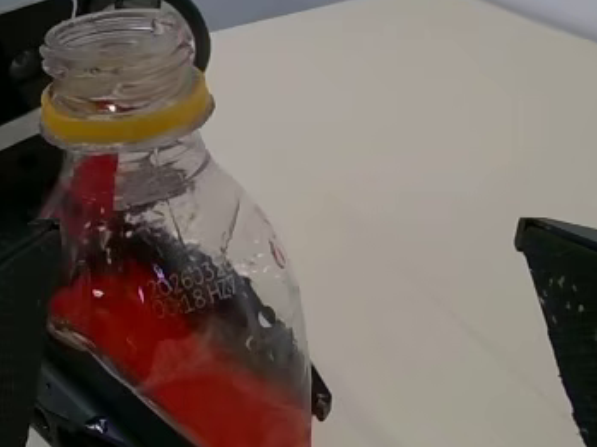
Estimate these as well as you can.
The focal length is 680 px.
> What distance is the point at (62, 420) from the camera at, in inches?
I'd estimate 5.4 in.
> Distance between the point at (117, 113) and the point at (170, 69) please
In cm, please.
My estimate is 1.3 cm.
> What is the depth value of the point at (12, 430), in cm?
That's 7.6 cm.
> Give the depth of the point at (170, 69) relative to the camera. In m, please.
0.128 m from the camera.
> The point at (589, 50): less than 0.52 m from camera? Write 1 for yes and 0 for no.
0
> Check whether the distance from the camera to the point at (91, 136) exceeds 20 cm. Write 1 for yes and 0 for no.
0
